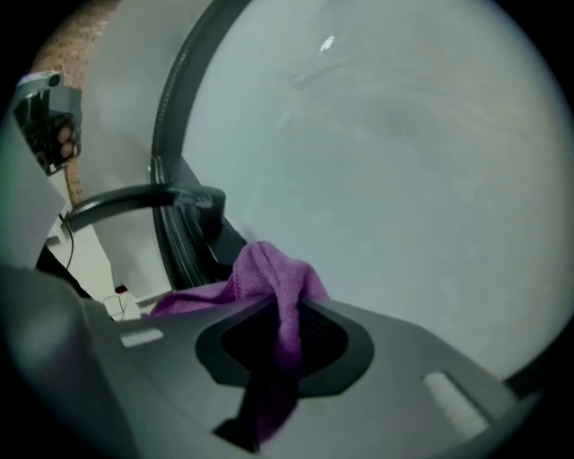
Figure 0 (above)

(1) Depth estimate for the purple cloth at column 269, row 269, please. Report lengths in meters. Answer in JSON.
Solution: {"result_m": 0.103}
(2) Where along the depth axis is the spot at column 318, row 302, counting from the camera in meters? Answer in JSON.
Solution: {"result_m": 0.088}
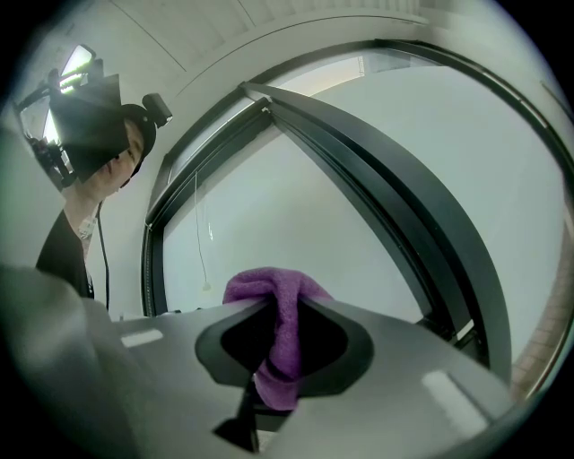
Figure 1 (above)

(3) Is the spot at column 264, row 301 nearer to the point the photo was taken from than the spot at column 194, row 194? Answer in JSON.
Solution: {"result": true}
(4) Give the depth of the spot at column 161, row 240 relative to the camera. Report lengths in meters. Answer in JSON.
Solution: {"result_m": 0.551}
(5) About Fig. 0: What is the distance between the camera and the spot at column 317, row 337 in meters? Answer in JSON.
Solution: {"result_m": 0.073}
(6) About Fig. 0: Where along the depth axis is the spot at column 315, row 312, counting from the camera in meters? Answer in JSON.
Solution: {"result_m": 0.079}
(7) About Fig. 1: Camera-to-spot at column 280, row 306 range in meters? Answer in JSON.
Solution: {"result_m": 0.093}
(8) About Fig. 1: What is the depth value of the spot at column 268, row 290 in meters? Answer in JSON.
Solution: {"result_m": 0.099}
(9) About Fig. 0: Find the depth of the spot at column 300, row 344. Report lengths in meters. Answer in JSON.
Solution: {"result_m": 0.087}
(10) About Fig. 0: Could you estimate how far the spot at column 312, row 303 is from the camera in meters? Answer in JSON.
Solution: {"result_m": 0.088}
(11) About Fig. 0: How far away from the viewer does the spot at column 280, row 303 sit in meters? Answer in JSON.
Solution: {"result_m": 0.096}
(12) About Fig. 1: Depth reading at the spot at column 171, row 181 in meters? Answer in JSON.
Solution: {"result_m": 0.492}
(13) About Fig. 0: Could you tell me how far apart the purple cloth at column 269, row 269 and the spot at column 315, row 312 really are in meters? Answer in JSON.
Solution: {"result_m": 0.046}
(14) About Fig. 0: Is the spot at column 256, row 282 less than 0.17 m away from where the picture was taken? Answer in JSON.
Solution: {"result": true}
